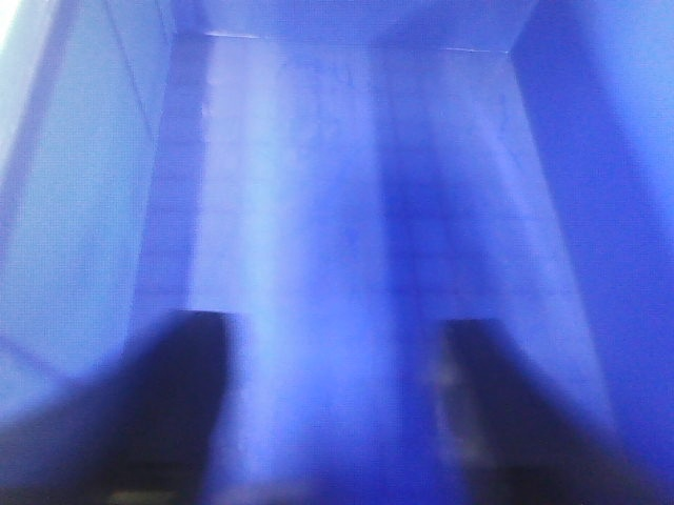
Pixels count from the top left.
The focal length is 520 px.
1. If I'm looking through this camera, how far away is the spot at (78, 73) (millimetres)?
246 millimetres
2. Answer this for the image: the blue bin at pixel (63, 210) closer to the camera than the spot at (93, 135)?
Yep
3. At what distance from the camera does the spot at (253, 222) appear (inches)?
14.7 inches
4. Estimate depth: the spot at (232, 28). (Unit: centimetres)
45.7 centimetres
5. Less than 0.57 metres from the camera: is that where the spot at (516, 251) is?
Yep
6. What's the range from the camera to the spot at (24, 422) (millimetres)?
70 millimetres
